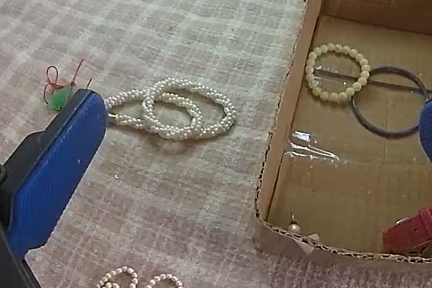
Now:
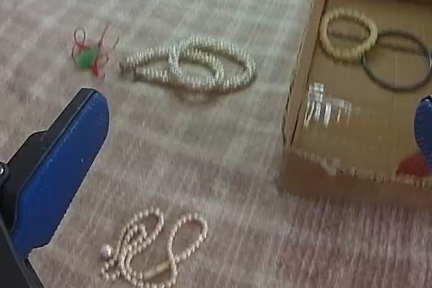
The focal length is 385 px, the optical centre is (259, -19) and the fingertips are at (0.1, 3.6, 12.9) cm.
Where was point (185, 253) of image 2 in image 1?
out of view
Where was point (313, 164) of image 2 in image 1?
[290, 240]
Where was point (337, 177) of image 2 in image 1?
[315, 252]
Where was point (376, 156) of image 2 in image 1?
[363, 213]
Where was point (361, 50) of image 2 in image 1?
[351, 90]
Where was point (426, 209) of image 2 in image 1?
[415, 272]
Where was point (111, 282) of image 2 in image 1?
out of view
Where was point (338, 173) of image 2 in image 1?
[316, 250]
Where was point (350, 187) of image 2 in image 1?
[331, 256]
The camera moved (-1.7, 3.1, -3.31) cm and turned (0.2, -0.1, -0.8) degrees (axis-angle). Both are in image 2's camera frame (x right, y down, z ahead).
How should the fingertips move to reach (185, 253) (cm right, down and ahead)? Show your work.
Same point in image 1: out of view, so can't triangulate
Depth by eye ≈ 19.8 cm
Right of the camera ≈ -4.7 cm
Down from the camera ≈ 17.4 cm
Offset = (right, down, depth) − fingertips = (-4.7, 17.4, 19.8) − (0.1, 3.6, 12.9) = (-4.8, 13.8, 6.9) cm
Between the fingers? no
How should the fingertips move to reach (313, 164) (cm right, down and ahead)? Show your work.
Same point in image 1: (290, 240)
Lens distortion: too large to triangulate
Depth by eye ≈ 20.1 cm
Right of the camera ≈ 3.1 cm
Down from the camera ≈ 10.5 cm
Offset = (right, down, depth) − fingertips = (3.1, 10.5, 20.1) − (0.1, 3.6, 12.9) = (3.0, 6.9, 7.2) cm
Between the fingers? no
